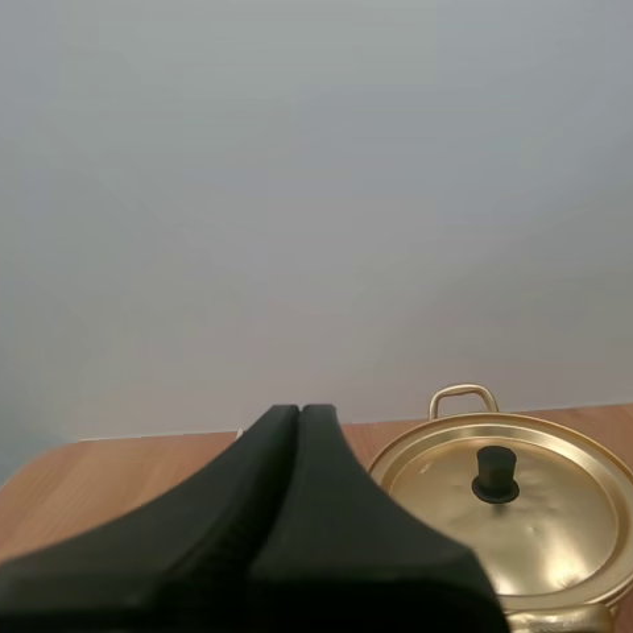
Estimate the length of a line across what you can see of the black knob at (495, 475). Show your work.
True size: about 3.3 cm
Edges: (495, 446), (495, 503)
Apparent size = 503 - 446 = 57 px
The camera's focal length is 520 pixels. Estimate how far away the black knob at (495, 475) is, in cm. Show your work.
Depth = focal length * true size / apparent size = 520 * 3.3 / 57 = 30.1 cm
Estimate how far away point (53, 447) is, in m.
0.55
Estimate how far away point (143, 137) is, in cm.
43.4
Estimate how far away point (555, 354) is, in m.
0.51
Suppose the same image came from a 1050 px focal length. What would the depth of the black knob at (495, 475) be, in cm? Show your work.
Depth = focal length * true size / apparent size = 1050 * 3.3 / 57 = 60.8 cm
